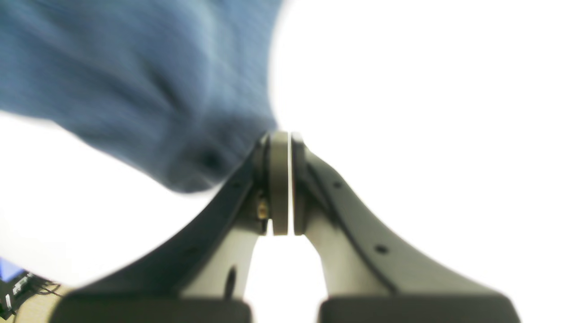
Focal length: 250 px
### Compute the depth of point (163, 273) in camera coordinates. (Unit: metres) A rough figure will do.
approx. 0.05 m

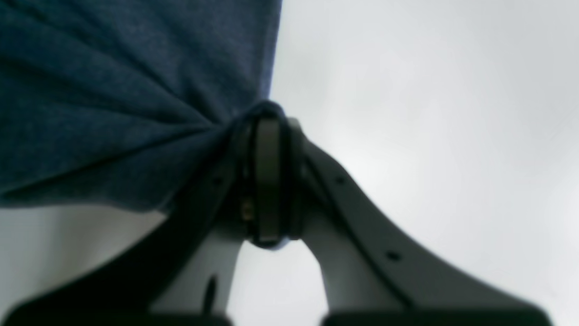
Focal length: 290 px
### Compute the depth of point (196, 42) in camera coordinates. (Unit: metres) A rough figure will do.
approx. 0.14 m

